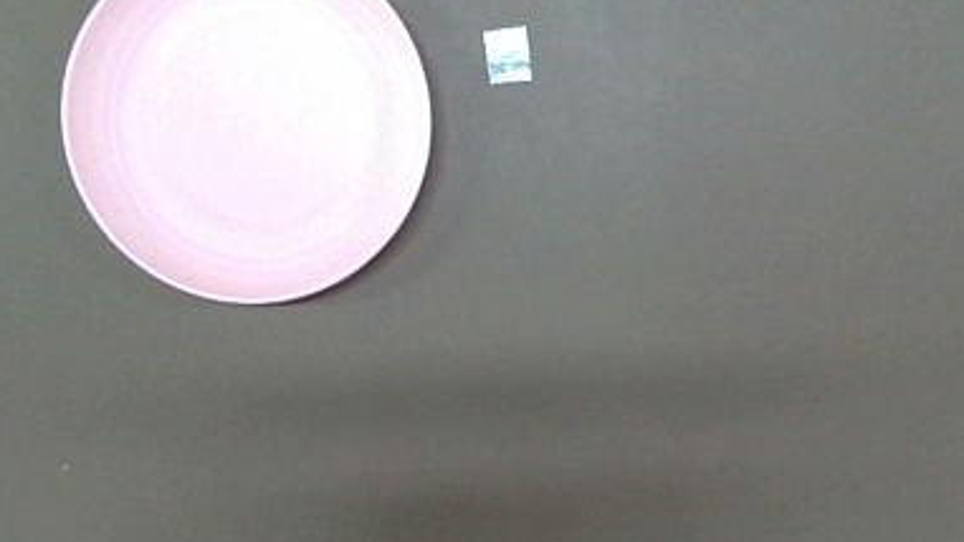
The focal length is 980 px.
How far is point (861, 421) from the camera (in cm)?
57.7
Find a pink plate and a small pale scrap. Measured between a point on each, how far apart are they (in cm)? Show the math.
Pink plate: pixel (246, 94), depth ≈ 54.2 cm
Small pale scrap: pixel (504, 44), depth ≈ 54.9 cm
Offset in the image plane ≈ 14.6 cm
Depth offset = 54.9 − 54.2 = 0.7 cm
Total distance = √(offset in the image plane² + depth offset²) = √(14.6² + 0.7²) = 14.6 cm
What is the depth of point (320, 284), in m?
0.539
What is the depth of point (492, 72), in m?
0.551
